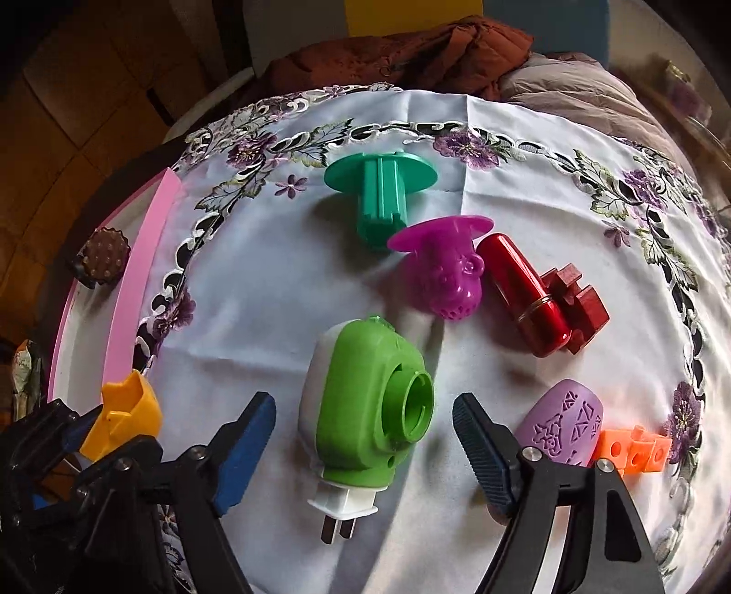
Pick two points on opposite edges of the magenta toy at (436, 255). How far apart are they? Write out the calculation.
Actual span ≈ 4.5 cm
Edge pixels: (428, 307), (443, 217)
Apparent span = √((443 - 428)² + (307 - 217)²) = 91 px
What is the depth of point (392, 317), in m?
0.152
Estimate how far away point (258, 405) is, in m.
0.100
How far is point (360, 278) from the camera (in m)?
0.165
